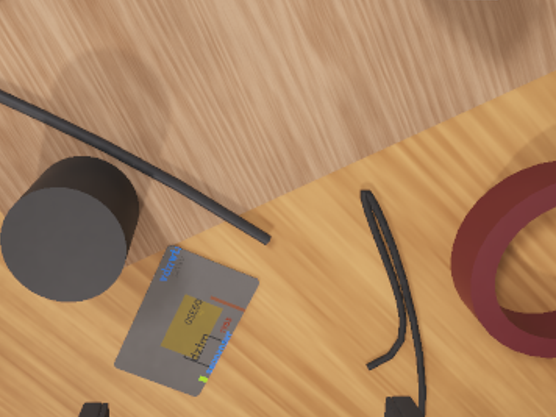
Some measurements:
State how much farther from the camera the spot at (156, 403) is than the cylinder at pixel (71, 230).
about 3.8 inches
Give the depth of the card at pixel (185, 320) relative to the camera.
about 11.9 inches
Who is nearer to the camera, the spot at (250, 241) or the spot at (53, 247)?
the spot at (53, 247)
